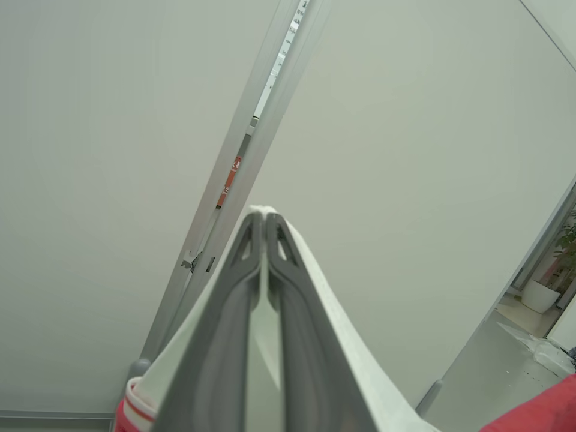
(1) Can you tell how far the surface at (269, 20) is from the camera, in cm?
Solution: 45.5cm
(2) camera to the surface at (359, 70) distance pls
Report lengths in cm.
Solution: 54.6cm
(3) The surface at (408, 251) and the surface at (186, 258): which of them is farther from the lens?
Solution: the surface at (408, 251)
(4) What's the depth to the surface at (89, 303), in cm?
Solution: 50.4cm
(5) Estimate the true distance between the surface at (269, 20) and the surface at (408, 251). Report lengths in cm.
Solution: 61.6cm
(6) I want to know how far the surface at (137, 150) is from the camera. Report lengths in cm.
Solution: 44.5cm
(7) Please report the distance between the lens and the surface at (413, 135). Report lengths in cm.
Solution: 64.9cm
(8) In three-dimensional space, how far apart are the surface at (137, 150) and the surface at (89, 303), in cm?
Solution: 30.2cm
